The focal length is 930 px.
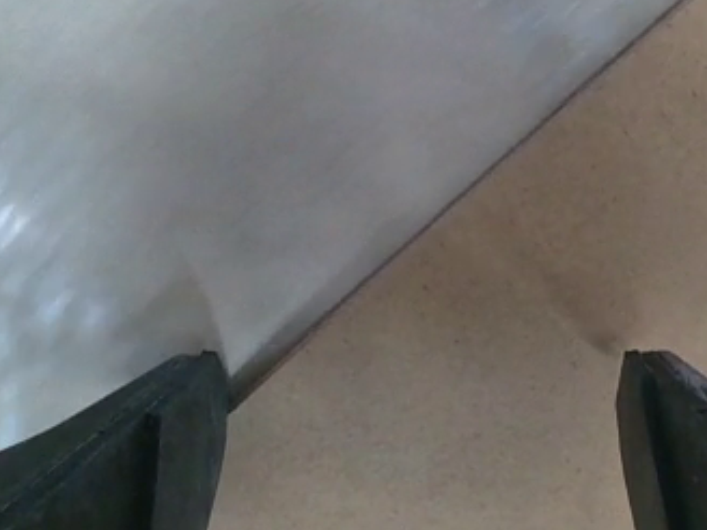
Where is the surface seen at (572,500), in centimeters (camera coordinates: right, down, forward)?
(4.1, 4.4, 17.1)

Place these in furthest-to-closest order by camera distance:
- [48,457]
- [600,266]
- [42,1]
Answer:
[600,266]
[42,1]
[48,457]

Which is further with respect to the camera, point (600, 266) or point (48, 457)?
point (600, 266)

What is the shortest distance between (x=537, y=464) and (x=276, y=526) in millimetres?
48

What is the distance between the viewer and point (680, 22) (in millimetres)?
137

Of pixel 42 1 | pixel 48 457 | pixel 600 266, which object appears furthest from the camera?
pixel 600 266

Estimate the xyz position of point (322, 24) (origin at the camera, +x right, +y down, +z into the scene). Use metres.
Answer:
(-0.004, -0.035, 0.134)

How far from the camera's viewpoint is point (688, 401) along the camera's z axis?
11.8 cm

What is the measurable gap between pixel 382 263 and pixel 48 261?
50 millimetres

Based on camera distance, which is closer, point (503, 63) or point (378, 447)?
point (503, 63)

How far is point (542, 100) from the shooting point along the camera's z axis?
140mm

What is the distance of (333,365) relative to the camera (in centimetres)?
15.7

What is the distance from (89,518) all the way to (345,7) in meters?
0.076

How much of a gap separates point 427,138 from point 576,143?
2.4 centimetres

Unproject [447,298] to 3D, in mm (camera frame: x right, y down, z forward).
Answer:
(16, 5, 153)

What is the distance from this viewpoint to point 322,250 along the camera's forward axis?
148mm

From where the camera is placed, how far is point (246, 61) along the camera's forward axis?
0.136 metres

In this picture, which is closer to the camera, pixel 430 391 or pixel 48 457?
pixel 48 457

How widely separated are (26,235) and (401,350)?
2.38 inches

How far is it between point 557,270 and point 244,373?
2.13 inches

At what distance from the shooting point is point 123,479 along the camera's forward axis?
0.110 meters

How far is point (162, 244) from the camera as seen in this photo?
0.480 ft

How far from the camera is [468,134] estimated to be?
0.466 ft
